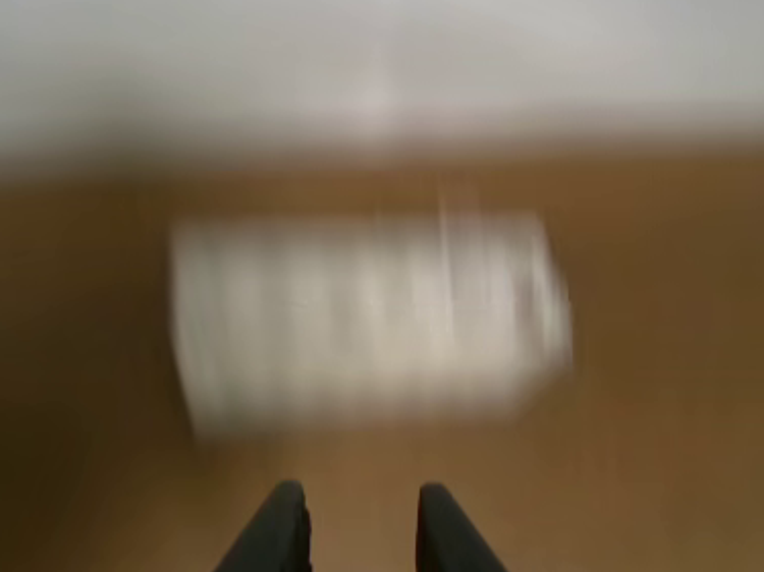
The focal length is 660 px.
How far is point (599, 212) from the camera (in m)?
0.45
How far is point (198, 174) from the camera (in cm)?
41.5
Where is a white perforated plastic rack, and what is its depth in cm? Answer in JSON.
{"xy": [361, 320], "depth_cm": 38.5}
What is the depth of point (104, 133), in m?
0.42
